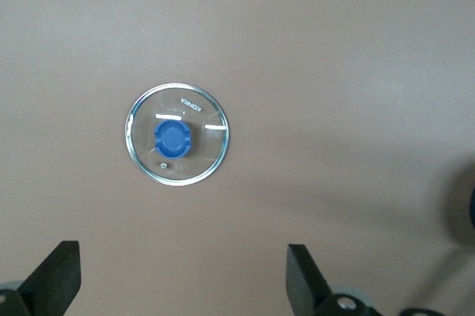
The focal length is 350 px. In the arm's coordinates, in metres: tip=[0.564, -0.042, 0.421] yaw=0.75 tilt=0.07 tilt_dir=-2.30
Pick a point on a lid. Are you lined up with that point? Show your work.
Lid: at (178, 135)
Spot straight below the gripper: (217, 144)
Error right in the picture: about -0.057 m
Error up in the picture: about 0.022 m
Picture right, in the arm's axes = (cos(yaw), sin(yaw)) = (cos(0.75), sin(0.75)) = (0.732, 0.682)
Picture up, in the arm's axes = (-sin(yaw), cos(yaw)) = (-0.682, 0.732)
Move = error right * picture right + error up * picture up = -0.057 * (0.732, 0.682) + 0.022 * (-0.682, 0.732) = (-0.057, -0.023) m
New position = tip + move = (0.564, -0.042) + (-0.057, -0.023) = (0.507, -0.065) m
Length of the move = sqrt((-0.057)^2 + (-0.023)^2) = 0.061 m
Lined up (within 0.02 m)? 0.061 >= 0.02, so no
